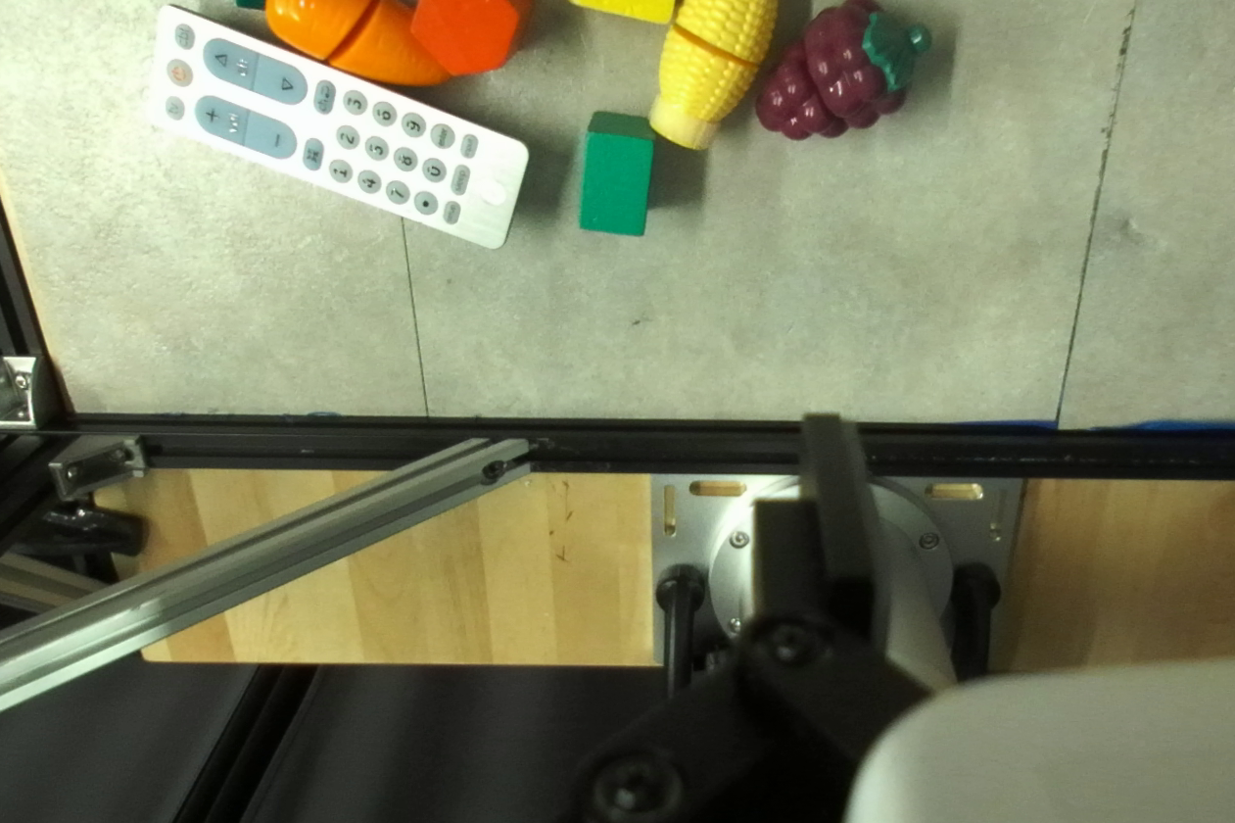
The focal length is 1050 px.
Operator: If the toy corn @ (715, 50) were turned to face the remote, would it be facing to the right or left in the photo?
Robot: left
Operator: If you covered the half of the photo that doesn't show the remote, which half would stay visible, left or right?
Robot: left
